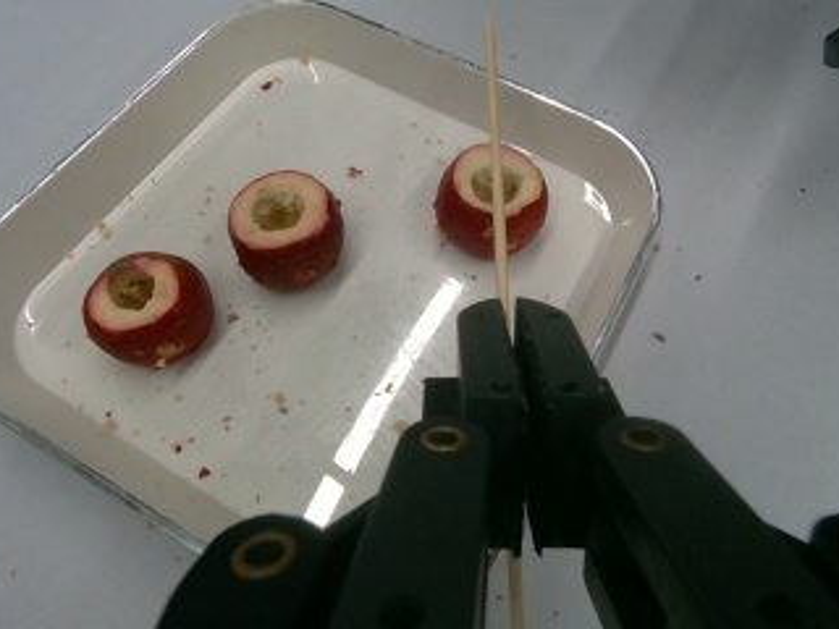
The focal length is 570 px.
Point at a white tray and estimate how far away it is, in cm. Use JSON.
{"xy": [226, 438], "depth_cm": 14.1}
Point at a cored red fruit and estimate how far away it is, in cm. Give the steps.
Pixel: (148, 297)
Opposite edges: (149, 252), (149, 365)
Size in the image = 365 − 252 = 113 px
Real size ≈ 2.8 cm
Distance = focal length × real size / size in the image = 570 × 2.8 / 113 = 14.1 cm
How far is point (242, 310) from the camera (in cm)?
15.5
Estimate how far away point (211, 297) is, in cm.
14.9
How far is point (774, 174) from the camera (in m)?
0.187
